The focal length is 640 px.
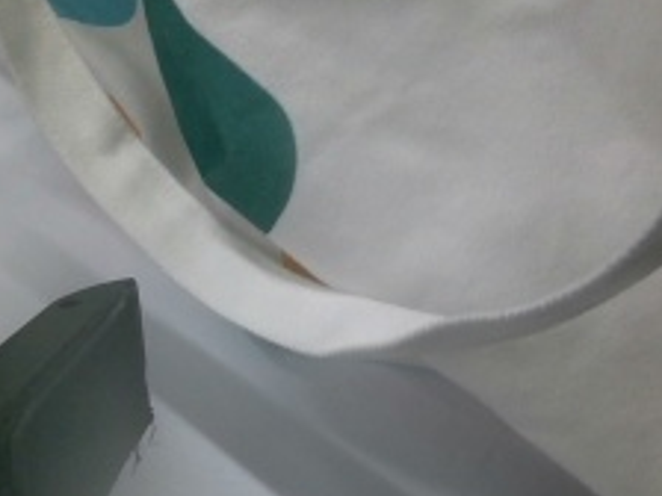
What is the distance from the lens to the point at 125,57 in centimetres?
20.9

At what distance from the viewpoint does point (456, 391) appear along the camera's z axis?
0.215 m

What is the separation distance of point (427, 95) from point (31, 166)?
25.8cm

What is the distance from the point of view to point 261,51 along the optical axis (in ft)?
0.573

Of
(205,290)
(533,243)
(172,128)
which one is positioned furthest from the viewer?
(172,128)

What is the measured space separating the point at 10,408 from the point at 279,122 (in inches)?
4.88

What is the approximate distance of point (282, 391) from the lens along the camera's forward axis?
226 mm

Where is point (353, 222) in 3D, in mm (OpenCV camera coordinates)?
(6, -7, 171)

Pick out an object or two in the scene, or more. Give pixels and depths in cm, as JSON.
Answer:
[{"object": "strap", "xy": [350, 317], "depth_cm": 15.4}]

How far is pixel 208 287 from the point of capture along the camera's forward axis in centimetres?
18.1

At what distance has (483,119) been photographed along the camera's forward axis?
161mm

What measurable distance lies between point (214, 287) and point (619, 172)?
0.359 feet

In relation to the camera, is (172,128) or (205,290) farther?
(172,128)

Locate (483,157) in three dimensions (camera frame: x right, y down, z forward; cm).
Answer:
(3.8, -2.3, 16.1)

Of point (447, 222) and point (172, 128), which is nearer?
point (447, 222)

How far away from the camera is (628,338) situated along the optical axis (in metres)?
0.157

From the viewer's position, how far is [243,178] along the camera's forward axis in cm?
18.3

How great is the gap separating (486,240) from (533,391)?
1.65 inches
